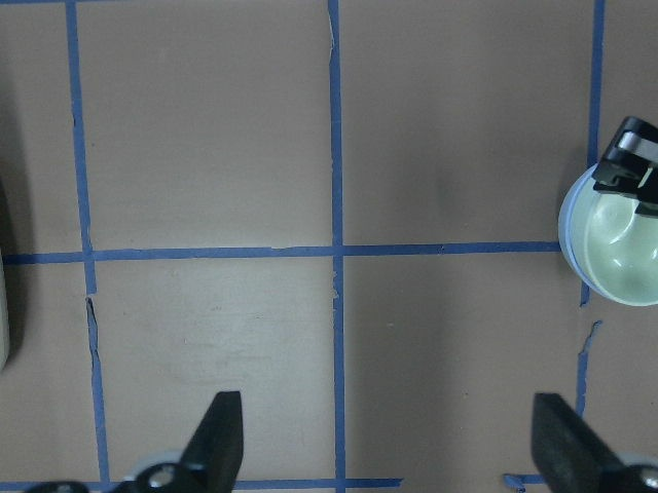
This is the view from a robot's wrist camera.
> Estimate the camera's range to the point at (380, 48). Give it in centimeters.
Close to 43.8 centimeters.
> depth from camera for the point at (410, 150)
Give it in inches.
Somewhere near 17.7 inches.
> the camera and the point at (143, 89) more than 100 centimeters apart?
No
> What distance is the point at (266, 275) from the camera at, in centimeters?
Close to 46.5 centimeters.
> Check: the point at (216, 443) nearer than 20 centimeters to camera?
Yes
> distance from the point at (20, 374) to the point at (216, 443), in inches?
Close to 18.4 inches.
